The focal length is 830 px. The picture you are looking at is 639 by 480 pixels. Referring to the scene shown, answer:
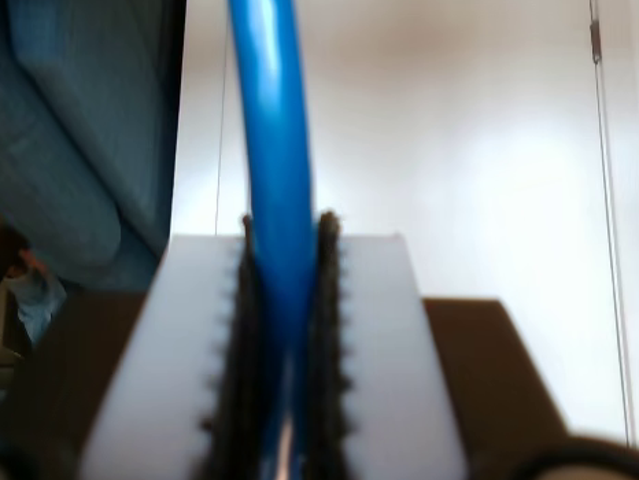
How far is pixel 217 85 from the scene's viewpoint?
1736 millimetres

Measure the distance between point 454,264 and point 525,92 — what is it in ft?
1.366

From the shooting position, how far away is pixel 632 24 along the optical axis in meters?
1.856

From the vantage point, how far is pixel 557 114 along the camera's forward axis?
1.795 m

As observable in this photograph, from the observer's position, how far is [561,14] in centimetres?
186.9

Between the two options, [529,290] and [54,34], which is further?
[529,290]

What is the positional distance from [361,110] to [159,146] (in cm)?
44.2

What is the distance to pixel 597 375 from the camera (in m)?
1.624

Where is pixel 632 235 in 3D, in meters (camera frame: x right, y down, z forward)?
(0.632, -0.009, 1.705)

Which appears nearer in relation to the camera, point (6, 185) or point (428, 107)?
point (6, 185)

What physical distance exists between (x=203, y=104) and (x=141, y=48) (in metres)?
0.203

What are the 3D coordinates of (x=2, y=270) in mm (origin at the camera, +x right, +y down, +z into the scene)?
(-1021, 100, 2688)

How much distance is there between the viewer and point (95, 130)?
4.281ft

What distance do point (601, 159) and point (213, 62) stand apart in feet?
2.733

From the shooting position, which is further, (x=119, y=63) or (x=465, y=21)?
(x=465, y=21)

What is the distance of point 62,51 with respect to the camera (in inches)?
45.08

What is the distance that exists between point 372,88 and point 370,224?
31.3 centimetres

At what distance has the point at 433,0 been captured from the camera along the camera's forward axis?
189.5cm

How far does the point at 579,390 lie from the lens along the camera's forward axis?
1618mm

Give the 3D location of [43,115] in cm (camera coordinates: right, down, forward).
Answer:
(-39.1, -17.6, 118.9)

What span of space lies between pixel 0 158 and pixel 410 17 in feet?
3.442
